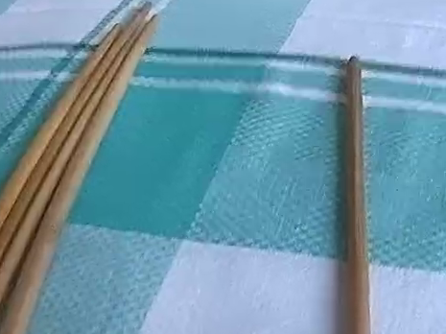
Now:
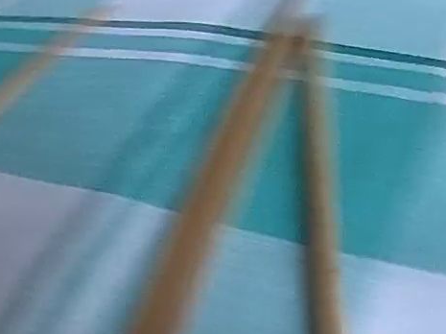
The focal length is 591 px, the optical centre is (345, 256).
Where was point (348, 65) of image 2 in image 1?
[177, 66]
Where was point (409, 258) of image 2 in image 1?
[207, 235]
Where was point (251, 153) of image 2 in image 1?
[80, 153]
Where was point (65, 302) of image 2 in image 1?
out of view
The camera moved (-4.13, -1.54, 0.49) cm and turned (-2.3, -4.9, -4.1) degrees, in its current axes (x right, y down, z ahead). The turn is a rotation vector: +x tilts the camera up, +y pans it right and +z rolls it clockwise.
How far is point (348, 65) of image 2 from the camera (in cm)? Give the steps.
Same point in image 1: (177, 66)
Lens distortion: too large to triangulate
Estimated depth ≈ 21.5 cm
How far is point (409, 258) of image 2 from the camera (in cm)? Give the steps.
Same point in image 1: (207, 235)
Lens distortion: small
Without the rotation = (207, 235) rotated by (2.3, 4.9, 4.1) degrees = (262, 204)
Parallax in x = 262 - 409 = -147 px
Pixels from centre = 262 - 345 = -83 px
Depth = (focal length · move right - pixels from centre · move ahead) / parallax = (591 · (-4.13) - (-83) · 0.49) / (-147) = (-2440.83 - (-40.67)) / (-147) = -2400.16 / (-147) = 16.3 cm
